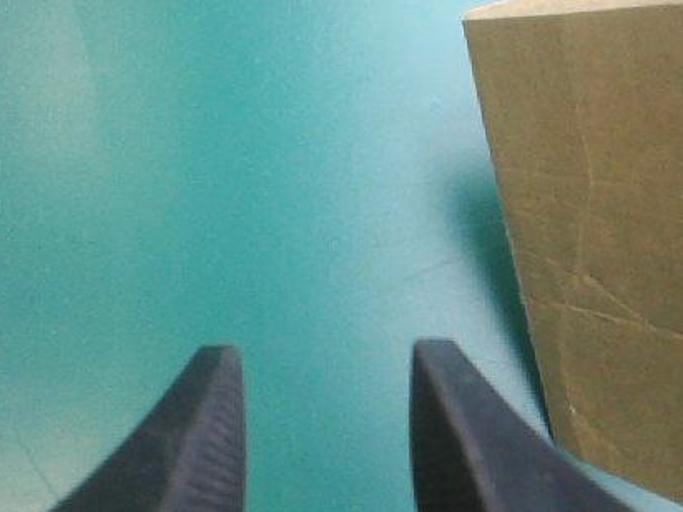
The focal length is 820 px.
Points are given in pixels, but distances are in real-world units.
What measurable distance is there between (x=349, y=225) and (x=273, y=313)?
0.174 feet

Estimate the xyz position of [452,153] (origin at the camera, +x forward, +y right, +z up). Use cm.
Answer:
(38.0, 5.2, 4.8)

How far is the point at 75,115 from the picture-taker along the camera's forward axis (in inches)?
15.64

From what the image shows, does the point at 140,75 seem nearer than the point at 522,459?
No

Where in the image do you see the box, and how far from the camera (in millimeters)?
[638, 258], 256 millimeters

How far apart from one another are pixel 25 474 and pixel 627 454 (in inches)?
9.73

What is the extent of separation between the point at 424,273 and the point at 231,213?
93 mm

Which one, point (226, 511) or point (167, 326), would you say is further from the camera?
point (167, 326)

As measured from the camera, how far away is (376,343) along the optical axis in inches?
14.37

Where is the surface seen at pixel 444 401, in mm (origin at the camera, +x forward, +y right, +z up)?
(98, 12, -17)

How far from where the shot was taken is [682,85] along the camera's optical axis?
0.214 metres

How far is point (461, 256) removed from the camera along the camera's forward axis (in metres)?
0.371

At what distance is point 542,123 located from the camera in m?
0.257

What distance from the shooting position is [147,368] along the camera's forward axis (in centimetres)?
36.9

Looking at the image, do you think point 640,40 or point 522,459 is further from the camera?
point 640,40

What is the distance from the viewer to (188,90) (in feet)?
1.298

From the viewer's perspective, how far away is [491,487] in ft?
0.266

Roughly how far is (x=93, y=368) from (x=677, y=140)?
0.860ft
